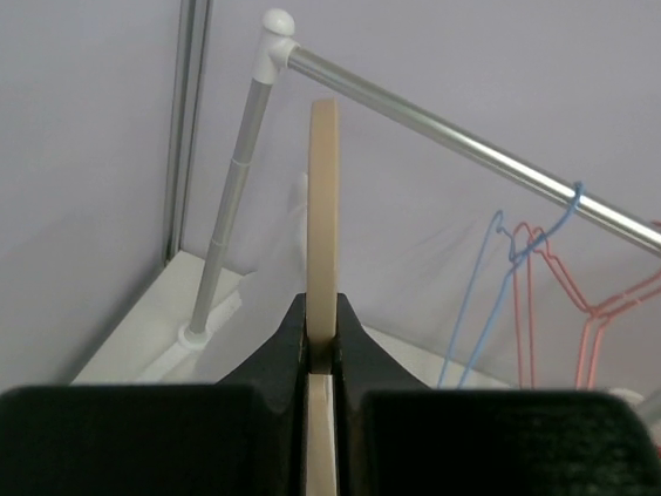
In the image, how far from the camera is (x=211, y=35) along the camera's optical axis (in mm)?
630

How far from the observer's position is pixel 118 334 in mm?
730

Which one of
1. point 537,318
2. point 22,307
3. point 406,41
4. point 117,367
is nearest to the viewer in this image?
point 22,307

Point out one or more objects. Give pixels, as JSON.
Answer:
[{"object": "hanger", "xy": [324, 208]}]

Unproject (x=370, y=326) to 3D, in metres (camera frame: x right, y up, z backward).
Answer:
(0.080, -0.156, -0.913)

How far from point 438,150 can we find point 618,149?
9.08 inches

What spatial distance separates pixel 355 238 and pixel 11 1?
1.834ft

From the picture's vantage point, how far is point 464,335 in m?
0.872

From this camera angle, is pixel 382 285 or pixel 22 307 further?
pixel 382 285

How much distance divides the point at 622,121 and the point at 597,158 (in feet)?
0.182

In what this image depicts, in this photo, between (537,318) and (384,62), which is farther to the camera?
(537,318)

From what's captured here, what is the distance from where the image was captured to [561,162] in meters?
0.626

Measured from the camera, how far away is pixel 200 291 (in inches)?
26.07

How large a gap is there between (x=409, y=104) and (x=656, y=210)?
0.463 metres

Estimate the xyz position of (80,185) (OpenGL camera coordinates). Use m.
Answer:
(-0.290, 0.072, -0.525)

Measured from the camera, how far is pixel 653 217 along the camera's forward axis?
643 mm

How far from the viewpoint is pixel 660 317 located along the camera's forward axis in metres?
0.743

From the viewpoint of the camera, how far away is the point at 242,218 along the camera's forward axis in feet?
2.699
